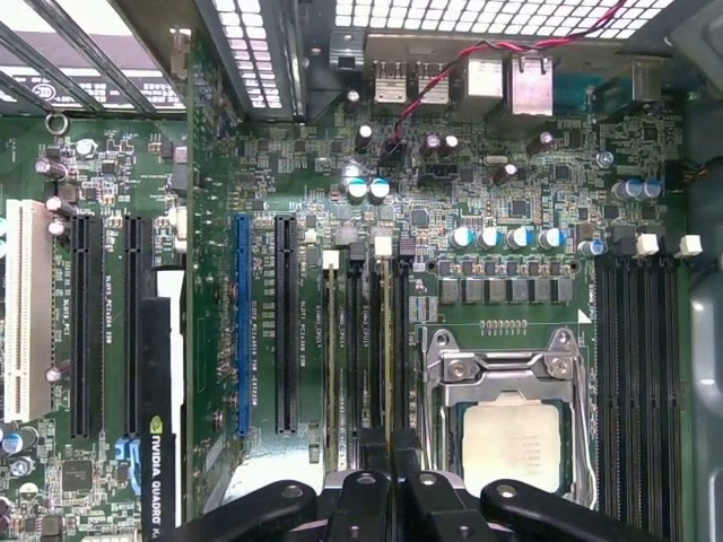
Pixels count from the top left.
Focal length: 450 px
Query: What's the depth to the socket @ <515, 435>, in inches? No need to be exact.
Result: The depth of the socket @ <515, 435> is 8 in.
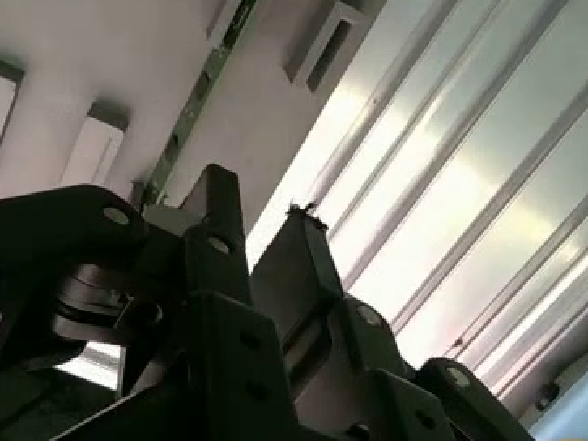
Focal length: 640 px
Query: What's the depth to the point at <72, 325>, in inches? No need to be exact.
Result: The depth of the point at <72, 325> is 4 in.
